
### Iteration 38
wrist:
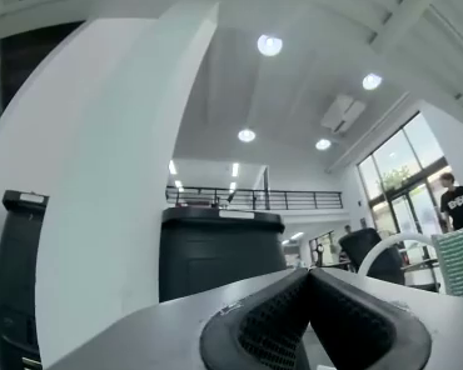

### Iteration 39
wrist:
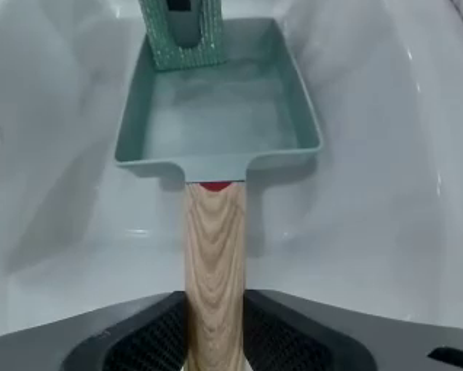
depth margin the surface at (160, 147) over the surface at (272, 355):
0.13 m
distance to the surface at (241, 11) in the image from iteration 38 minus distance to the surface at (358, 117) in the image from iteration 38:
-3.03 m
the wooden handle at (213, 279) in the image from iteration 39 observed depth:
0.10 m
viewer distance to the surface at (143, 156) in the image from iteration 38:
0.49 m
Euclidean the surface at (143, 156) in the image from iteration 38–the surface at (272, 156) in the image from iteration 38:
5.37 m
